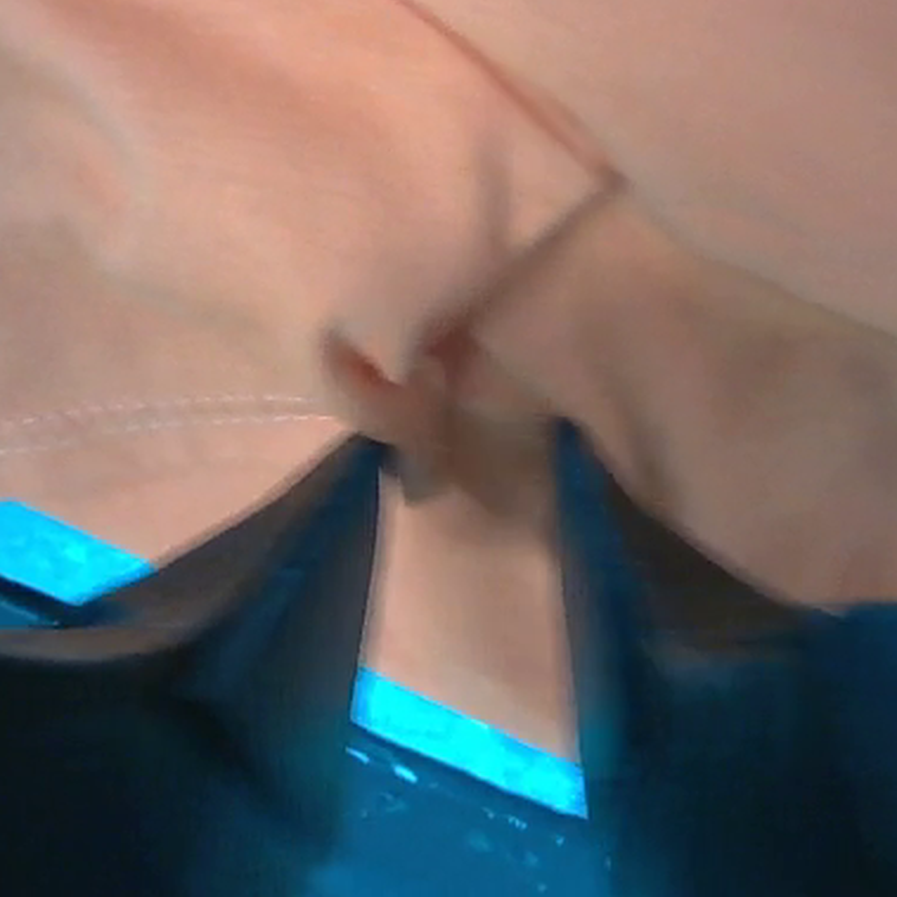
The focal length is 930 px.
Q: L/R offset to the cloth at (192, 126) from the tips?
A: Left 4.0 centimetres
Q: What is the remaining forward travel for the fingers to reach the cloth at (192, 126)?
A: 2.9 centimetres
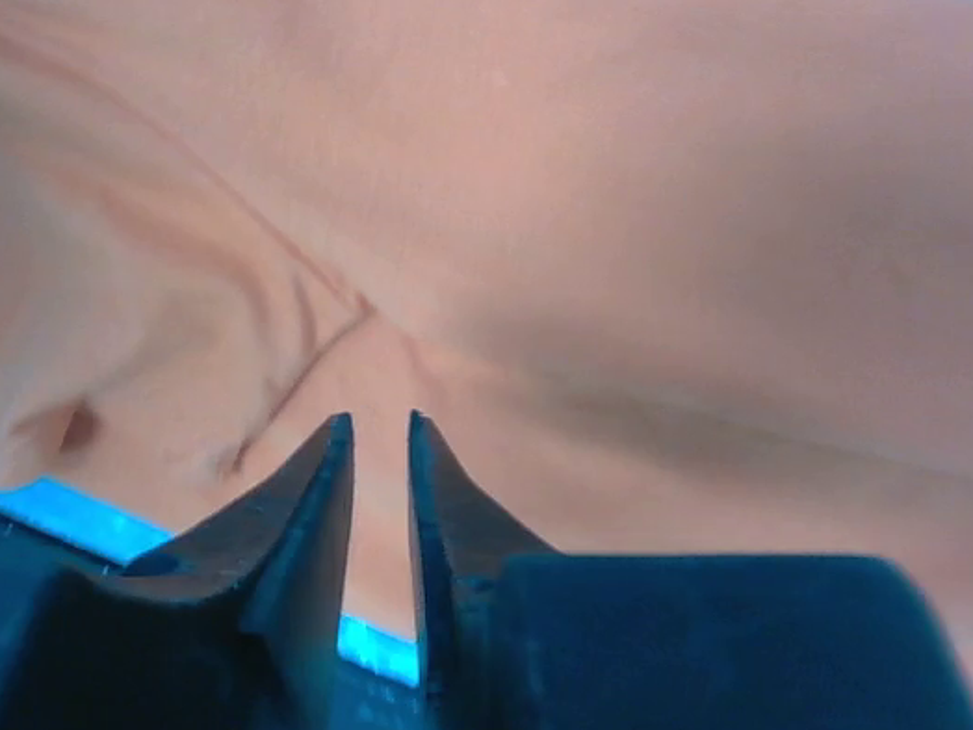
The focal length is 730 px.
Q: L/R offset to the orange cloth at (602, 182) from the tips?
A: Right 5.3 centimetres
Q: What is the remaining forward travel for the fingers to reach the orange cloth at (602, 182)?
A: 6.2 centimetres
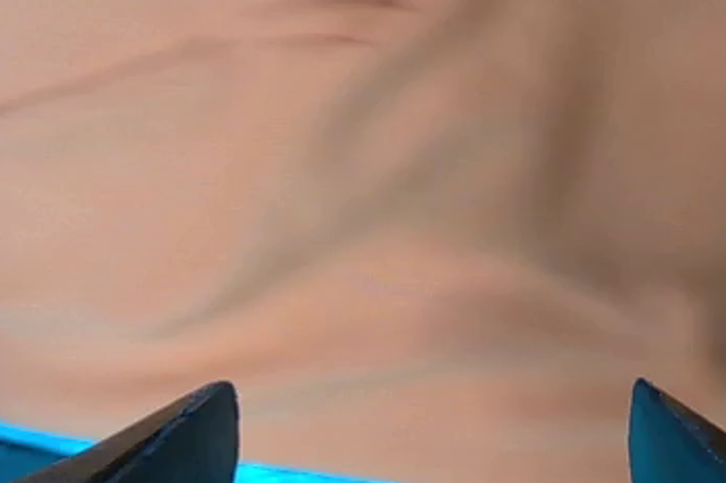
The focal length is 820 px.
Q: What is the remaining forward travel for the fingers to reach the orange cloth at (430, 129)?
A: 4.9 centimetres
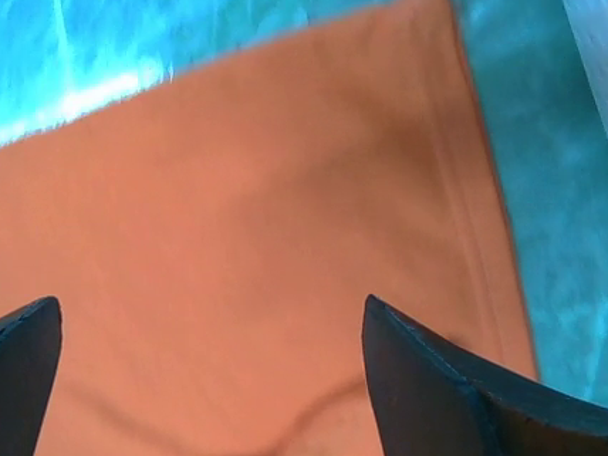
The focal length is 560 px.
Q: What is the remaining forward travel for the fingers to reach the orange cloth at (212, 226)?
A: 8.1 centimetres
